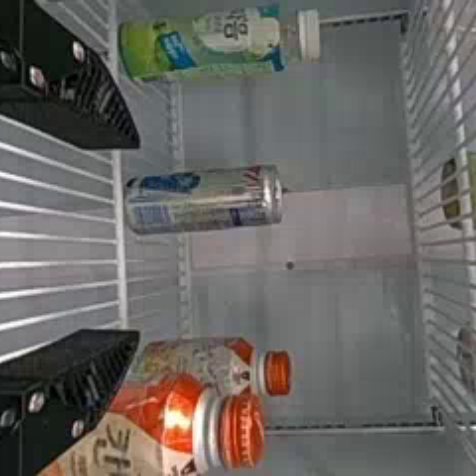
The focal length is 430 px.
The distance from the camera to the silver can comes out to 0.358 m.
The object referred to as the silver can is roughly 0.133 m long.
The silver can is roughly 0.049 m across.
